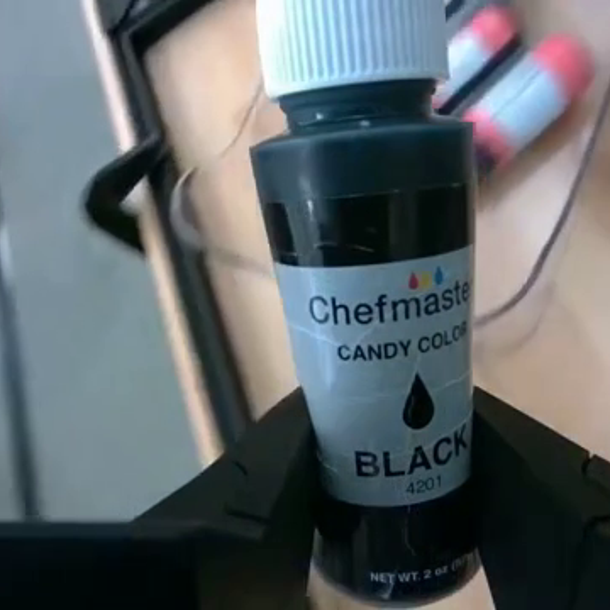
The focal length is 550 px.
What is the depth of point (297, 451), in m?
0.076
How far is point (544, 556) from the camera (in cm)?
6.9
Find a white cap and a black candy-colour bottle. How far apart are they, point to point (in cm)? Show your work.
White cap: at (334, 43), depth ≈ 6.8 cm
Black candy-colour bottle: at (365, 177), depth ≈ 7.0 cm
Difference across the image ≈ 1.7 cm
Depth difference = 7.0 - 6.8 = 0.2 cm
Straight-line distance = √(difference across the image² + depth difference²) = √(1.7² + 0.2²) = 1.7 cm
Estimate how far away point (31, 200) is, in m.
1.855
